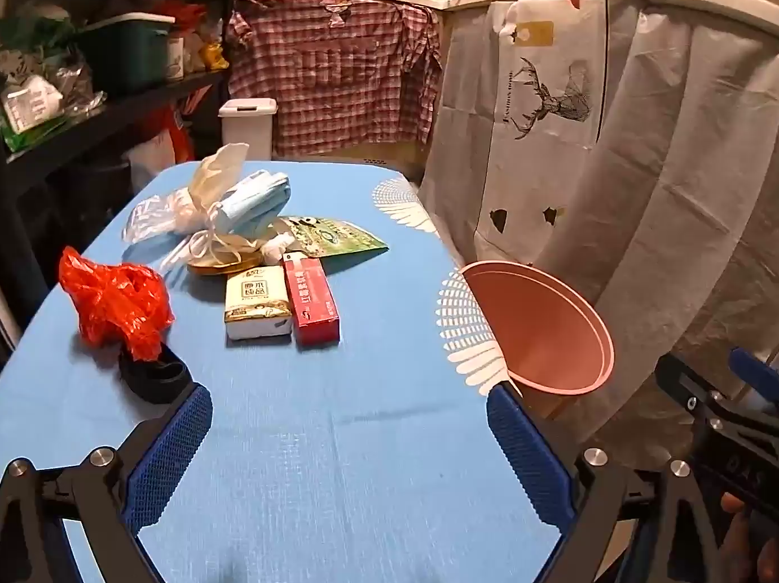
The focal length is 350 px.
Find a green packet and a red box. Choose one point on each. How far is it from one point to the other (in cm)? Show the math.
Green packet: at (324, 238), depth ≈ 36.9 cm
Red box: at (315, 309), depth ≈ 28.0 cm
Offset across the image ≈ 7.0 cm
Depth offset = 36.9 - 28.0 = 8.9 cm
Straight-line distance = sqrt(offset across the image^2 + depth offset^2) = sqrt(7.0^2 + 8.9^2) = 11.3 cm
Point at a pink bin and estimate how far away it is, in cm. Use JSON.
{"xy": [555, 345], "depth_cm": 48.0}
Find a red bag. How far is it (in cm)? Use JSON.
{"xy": [120, 302], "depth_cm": 19.0}
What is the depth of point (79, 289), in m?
0.208
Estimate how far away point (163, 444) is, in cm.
7.6
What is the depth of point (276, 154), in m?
1.287
